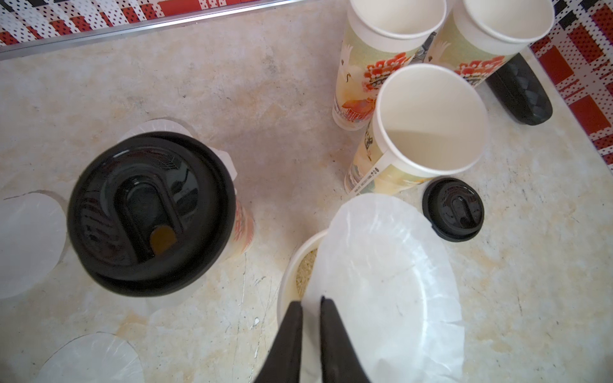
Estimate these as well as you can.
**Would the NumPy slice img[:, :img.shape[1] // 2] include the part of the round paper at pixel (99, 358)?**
yes

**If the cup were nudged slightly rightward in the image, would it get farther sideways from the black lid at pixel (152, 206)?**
yes

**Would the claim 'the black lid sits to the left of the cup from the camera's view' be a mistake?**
no

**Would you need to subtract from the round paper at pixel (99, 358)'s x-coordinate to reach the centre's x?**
no

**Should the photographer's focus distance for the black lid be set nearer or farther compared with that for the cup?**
nearer

